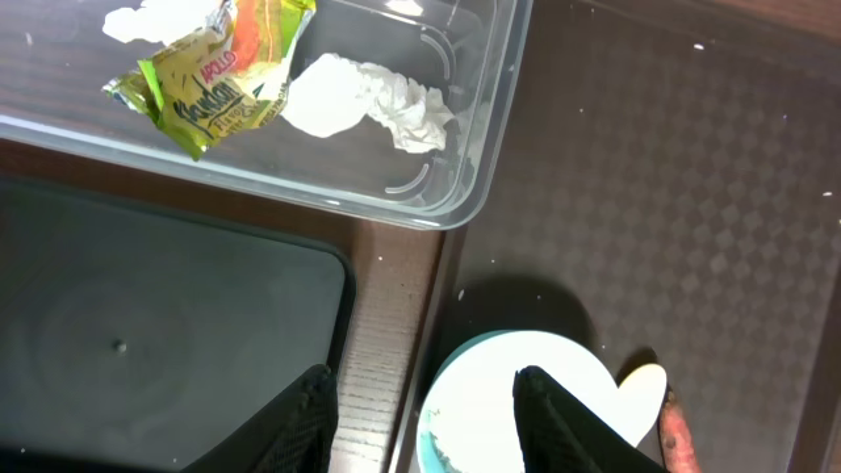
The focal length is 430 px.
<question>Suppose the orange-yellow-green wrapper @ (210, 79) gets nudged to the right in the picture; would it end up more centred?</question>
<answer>Yes</answer>
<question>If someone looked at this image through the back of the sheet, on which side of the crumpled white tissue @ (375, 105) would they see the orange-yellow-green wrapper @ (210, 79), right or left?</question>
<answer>Right</answer>
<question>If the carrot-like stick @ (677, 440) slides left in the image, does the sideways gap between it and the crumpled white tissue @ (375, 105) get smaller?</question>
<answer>Yes</answer>
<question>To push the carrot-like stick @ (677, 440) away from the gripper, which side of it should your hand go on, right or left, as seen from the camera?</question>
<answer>Left</answer>
